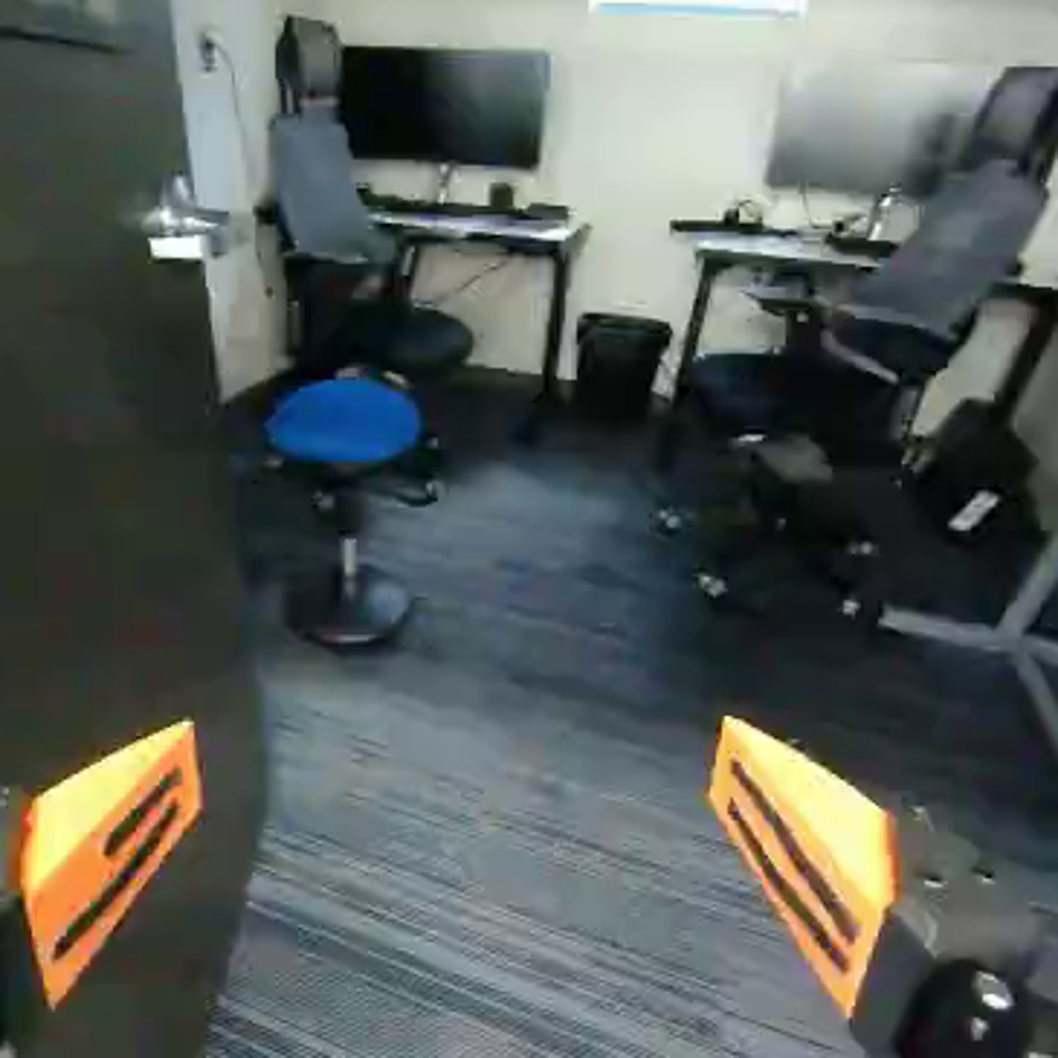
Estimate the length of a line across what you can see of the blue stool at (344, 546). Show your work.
Real size ≈ 60.7 cm
Endpoints: (344, 378), (344, 647)
Size in pixels = 647 − 378 = 269 px
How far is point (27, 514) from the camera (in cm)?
50.5
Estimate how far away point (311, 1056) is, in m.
0.977
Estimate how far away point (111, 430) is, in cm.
61.8
